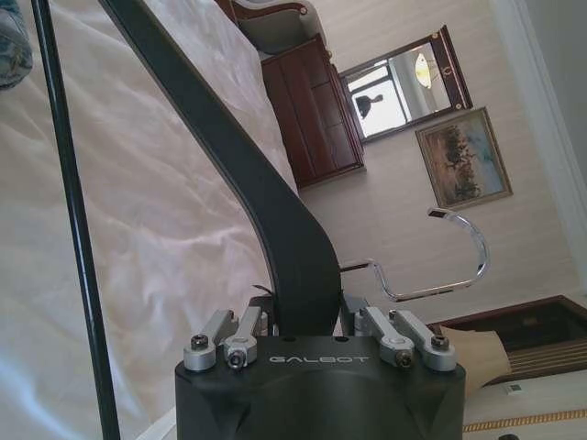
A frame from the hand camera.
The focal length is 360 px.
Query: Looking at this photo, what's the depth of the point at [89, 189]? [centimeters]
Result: Approximately 48.0 cm.
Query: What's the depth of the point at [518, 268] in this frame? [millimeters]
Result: Approximately 3145 mm.
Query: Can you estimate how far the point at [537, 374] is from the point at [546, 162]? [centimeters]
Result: Approximately 180.4 cm.
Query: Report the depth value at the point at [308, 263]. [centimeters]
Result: Approximately 19.7 cm.
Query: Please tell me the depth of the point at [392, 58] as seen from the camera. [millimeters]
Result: Approximately 3218 mm.
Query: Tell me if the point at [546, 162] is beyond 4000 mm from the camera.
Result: No.
